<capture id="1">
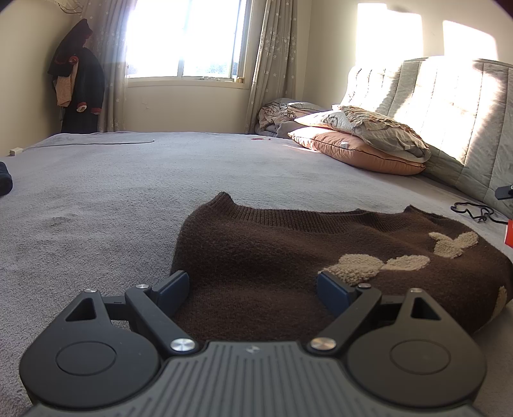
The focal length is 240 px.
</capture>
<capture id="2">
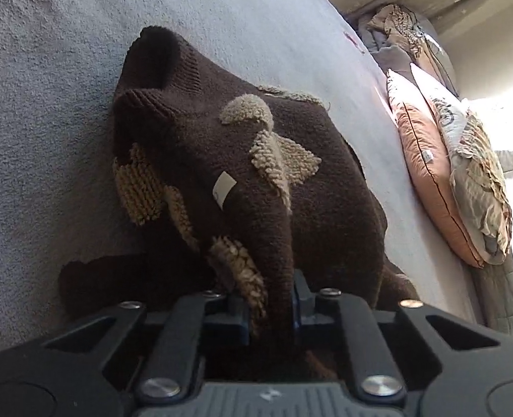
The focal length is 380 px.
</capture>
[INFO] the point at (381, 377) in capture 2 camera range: 2.4 inches.
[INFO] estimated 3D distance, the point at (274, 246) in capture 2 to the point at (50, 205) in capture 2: 5.7 inches.
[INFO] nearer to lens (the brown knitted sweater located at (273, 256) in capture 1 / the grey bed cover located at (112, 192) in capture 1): The brown knitted sweater.
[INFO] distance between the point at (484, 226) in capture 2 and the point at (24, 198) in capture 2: 38.0 inches.
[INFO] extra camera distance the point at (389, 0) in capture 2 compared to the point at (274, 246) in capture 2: 74.1 inches.
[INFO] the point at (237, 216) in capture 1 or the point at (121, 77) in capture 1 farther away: The point at (121, 77) in capture 1.
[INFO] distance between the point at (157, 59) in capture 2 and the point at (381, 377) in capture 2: 7.7 inches.
